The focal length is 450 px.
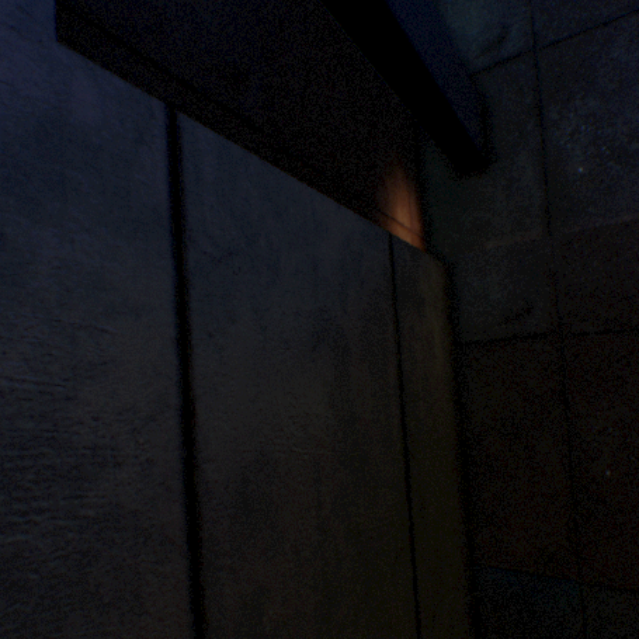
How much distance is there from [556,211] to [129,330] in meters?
1.84

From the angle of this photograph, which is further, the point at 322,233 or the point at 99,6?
the point at 322,233

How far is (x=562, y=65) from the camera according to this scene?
1963 mm

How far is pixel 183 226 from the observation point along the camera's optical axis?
80 cm

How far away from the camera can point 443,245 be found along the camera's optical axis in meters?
2.17

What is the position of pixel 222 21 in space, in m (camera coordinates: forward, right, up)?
(1.12, -0.23, 0.69)

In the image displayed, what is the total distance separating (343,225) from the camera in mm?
1303

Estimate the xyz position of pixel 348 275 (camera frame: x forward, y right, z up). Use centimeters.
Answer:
(130, 8, 12)

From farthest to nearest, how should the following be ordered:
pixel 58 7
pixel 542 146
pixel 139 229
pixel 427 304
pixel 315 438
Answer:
pixel 542 146 → pixel 427 304 → pixel 315 438 → pixel 58 7 → pixel 139 229

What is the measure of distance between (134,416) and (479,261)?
1776mm

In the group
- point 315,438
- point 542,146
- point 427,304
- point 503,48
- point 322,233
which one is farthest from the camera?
point 503,48

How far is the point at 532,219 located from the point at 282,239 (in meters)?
1.38

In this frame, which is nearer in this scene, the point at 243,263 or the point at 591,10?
the point at 243,263

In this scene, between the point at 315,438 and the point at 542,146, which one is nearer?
the point at 315,438

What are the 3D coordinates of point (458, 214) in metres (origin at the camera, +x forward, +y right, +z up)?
(2.14, 0.65, 0.48)

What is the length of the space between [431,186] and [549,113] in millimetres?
545

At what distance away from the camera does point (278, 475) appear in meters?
0.92

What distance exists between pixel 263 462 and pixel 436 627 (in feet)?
3.90

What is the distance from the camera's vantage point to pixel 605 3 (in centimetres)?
190

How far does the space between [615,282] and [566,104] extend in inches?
30.3

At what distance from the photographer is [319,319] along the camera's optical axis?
3.72 feet

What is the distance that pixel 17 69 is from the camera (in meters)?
0.60

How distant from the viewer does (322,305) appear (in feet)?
3.78
